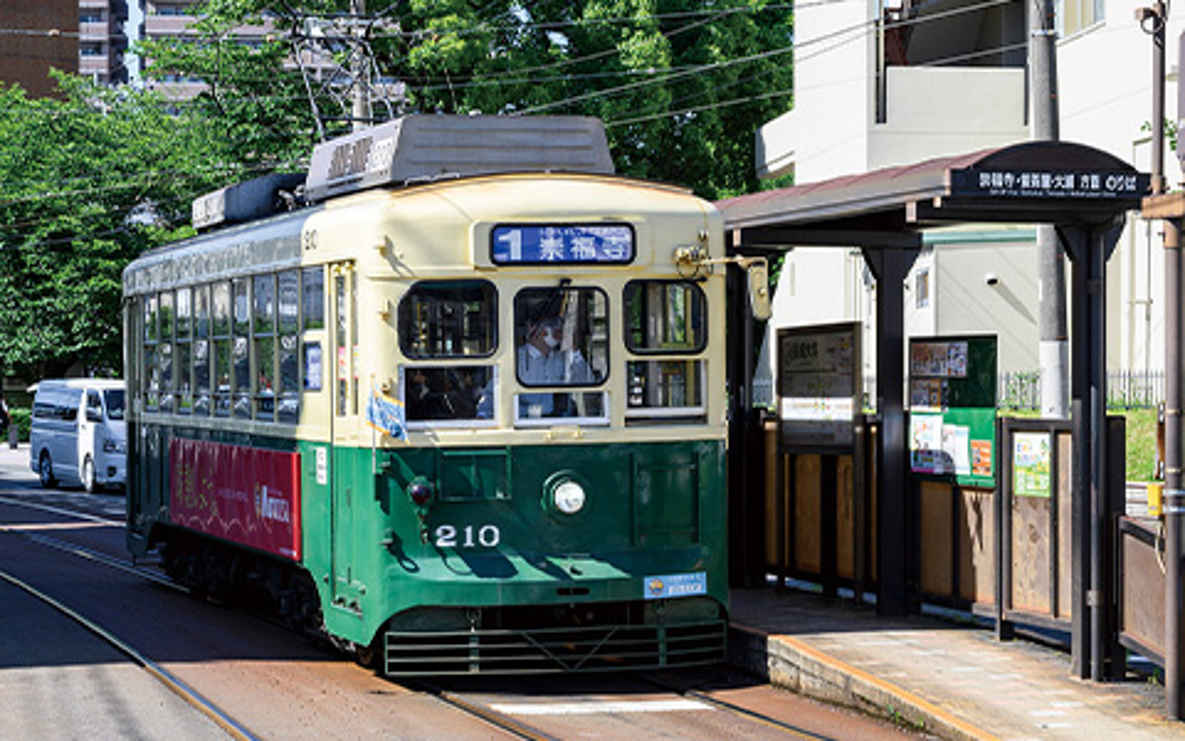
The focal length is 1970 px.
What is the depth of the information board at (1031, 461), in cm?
1174.2
